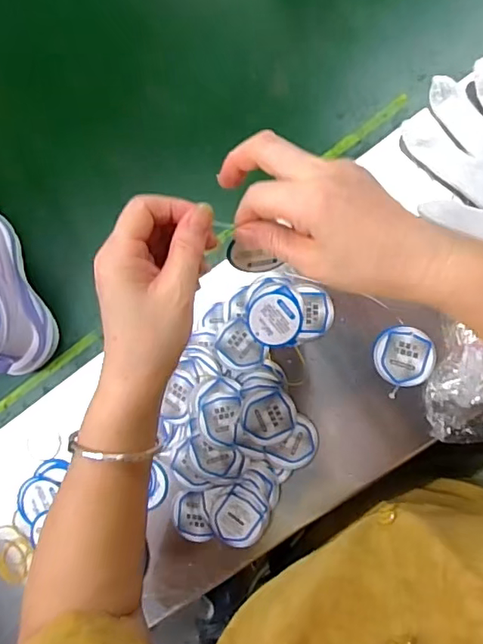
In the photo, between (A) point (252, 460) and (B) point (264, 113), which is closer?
(A) point (252, 460)

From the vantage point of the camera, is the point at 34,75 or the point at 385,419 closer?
the point at 34,75

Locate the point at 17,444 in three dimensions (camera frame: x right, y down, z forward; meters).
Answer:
(-0.219, 0.119, 0.508)

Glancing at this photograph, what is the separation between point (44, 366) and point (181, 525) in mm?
211

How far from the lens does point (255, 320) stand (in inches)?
18.25

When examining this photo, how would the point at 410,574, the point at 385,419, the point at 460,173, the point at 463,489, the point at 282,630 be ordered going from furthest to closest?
the point at 385,419
the point at 463,489
the point at 460,173
the point at 410,574
the point at 282,630

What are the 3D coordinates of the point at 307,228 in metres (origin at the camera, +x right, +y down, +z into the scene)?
(0.037, -0.052, 0.289)

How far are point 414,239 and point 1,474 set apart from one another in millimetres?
444

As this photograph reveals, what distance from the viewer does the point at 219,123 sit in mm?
519

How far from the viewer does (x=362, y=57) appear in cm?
49.7

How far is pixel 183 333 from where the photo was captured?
31.4 cm

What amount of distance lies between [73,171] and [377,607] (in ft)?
1.542

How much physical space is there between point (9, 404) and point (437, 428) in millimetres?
417

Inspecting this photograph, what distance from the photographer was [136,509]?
1.190 feet

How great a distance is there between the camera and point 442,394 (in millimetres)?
423

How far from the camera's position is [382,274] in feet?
0.948

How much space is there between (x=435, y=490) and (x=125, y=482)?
0.308 meters

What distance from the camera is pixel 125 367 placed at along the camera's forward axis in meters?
0.305

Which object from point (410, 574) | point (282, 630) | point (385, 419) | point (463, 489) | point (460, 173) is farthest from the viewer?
point (385, 419)

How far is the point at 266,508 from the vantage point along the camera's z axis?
447 mm

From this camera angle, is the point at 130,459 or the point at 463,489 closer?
the point at 130,459

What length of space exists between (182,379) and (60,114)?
29.9 cm

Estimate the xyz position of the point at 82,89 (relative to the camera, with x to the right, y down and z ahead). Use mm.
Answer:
(-161, -235, 529)
